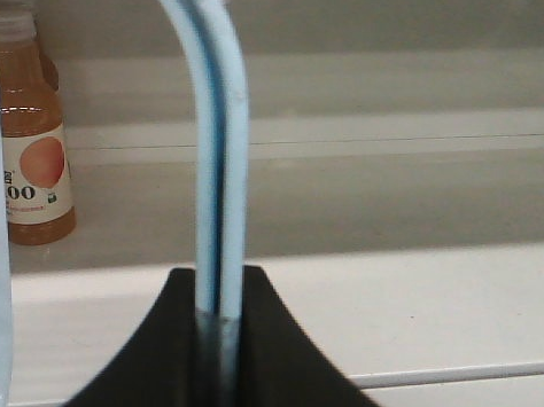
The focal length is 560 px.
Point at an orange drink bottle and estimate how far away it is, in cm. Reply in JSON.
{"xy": [25, 137], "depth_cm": 50.5}
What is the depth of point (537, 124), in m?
0.68
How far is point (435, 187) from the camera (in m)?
0.59
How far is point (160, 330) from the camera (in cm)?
8.8
